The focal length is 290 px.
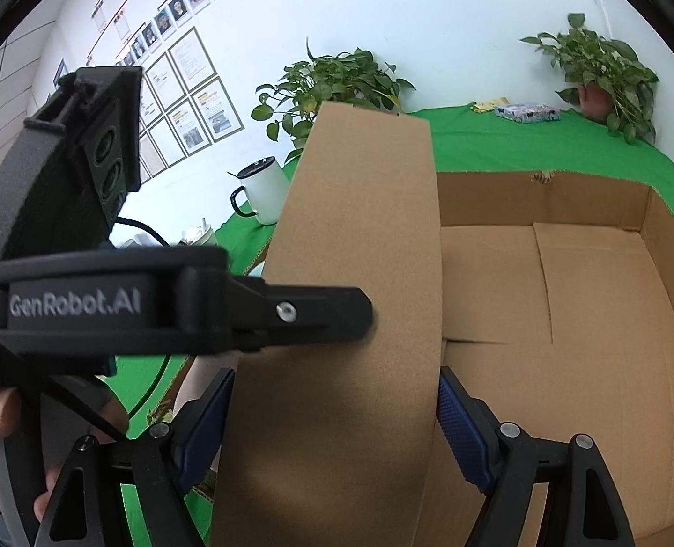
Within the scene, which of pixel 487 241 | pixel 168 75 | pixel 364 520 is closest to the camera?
pixel 364 520

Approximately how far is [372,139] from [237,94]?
1.303m

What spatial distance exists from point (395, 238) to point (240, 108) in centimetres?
137.0

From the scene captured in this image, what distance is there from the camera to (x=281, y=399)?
0.301 feet

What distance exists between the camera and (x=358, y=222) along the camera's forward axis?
13.0 centimetres

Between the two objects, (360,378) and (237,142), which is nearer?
(360,378)

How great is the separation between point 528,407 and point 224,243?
544mm

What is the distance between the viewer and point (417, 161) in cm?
15.3

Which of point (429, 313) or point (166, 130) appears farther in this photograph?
point (166, 130)

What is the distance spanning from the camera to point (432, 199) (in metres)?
0.139

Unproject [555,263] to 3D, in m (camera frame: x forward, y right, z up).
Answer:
(0.228, 0.219, 0.015)

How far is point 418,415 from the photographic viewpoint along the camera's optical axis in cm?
8.9

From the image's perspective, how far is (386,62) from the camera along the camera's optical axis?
2.720 feet

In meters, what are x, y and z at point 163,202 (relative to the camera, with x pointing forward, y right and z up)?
(1.865, -1.318, 0.561)

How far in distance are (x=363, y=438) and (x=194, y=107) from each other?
5.436 feet

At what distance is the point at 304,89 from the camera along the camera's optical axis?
0.815m

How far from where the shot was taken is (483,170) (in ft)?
1.409

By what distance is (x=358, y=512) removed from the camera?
72 mm

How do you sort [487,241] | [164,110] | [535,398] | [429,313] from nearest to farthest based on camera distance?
[429,313]
[535,398]
[487,241]
[164,110]

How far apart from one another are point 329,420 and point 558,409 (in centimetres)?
17.0

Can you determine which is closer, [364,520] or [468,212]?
[364,520]

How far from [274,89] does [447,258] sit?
0.887m

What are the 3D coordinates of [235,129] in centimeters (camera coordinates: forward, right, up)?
(124.8, -50.1, 72.8)
